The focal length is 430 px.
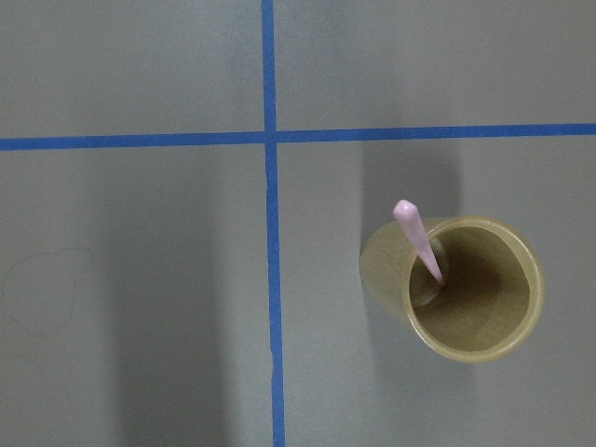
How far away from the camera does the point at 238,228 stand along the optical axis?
36.2 centimetres

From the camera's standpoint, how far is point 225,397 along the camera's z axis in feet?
1.187

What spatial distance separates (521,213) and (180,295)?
297 mm

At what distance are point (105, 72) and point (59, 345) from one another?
23.2 centimetres

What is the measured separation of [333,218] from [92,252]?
0.204 metres

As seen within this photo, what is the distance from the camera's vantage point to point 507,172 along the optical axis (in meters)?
0.367

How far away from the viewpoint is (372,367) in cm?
36.4

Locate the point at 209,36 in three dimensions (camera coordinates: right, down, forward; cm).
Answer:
(-7.6, -15.6, 36.2)

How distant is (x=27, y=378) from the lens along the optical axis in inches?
14.12

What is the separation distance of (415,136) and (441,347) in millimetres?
191

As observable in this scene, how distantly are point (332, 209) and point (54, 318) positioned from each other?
0.250 meters

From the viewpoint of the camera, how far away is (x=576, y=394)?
36.8cm

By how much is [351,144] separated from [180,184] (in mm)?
148

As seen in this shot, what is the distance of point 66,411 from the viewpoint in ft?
1.178

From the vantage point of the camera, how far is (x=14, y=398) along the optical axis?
1.176ft

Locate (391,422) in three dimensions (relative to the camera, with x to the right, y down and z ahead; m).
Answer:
(0.078, 0.170, 0.365)

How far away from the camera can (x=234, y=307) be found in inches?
14.26

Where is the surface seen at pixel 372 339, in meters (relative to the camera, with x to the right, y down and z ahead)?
(0.062, 0.099, 0.364)
